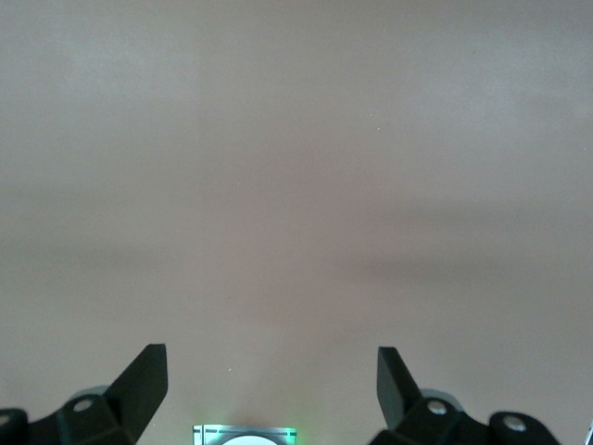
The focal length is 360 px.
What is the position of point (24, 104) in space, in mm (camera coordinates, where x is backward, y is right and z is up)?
(-504, -389, 170)

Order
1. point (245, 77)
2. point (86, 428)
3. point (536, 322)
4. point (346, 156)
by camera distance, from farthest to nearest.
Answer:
point (536, 322) > point (346, 156) > point (245, 77) > point (86, 428)

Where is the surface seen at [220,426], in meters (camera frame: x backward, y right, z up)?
(-0.667, -0.148, -0.381)

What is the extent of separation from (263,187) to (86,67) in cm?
29.5

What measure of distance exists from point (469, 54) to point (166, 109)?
0.434m

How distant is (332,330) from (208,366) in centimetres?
22.8

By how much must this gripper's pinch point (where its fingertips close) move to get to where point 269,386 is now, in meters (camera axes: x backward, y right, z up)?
(-0.478, -0.043, -0.232)

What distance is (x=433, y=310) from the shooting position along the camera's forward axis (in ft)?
1.980

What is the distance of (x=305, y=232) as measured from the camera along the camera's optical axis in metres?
0.563

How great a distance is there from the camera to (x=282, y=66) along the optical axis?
49.6cm

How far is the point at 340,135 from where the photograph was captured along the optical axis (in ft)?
1.719

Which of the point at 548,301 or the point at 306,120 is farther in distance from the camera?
the point at 548,301

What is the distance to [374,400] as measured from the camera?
654mm

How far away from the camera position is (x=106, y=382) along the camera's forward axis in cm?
63.4

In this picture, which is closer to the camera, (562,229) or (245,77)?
(245,77)

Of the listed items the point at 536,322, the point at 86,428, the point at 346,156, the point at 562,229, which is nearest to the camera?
the point at 86,428

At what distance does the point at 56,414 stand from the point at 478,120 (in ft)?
1.881

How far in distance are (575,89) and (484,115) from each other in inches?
5.25

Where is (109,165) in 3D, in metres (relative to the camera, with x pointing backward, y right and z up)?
(-0.530, -0.281, 0.087)

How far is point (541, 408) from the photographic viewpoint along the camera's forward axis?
66.1 centimetres

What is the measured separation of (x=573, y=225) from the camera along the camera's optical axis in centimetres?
56.7

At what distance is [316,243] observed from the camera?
1.863 feet

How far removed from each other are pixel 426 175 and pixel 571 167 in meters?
0.222

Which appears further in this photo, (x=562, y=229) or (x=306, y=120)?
(x=562, y=229)

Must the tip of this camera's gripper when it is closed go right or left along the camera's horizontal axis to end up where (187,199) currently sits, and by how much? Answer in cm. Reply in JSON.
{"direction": "left", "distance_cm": 15.9}

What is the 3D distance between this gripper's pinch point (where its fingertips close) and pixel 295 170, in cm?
39.8

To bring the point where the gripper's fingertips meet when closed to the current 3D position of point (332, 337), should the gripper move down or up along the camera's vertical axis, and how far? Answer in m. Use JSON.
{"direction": "down", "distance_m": 0.136}
